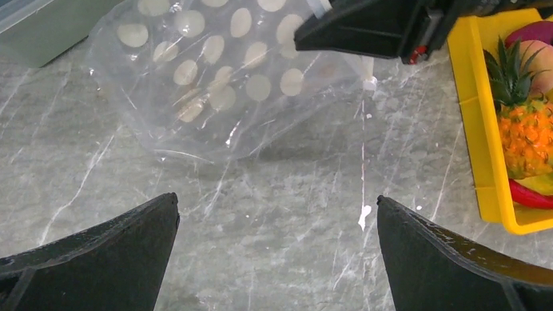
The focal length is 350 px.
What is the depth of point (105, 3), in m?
0.348
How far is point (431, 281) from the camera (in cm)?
9.2
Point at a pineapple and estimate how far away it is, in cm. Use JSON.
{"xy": [539, 139], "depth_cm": 42.0}
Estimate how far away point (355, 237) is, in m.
0.440
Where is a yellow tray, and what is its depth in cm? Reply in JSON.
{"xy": [475, 33], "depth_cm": 45.3}
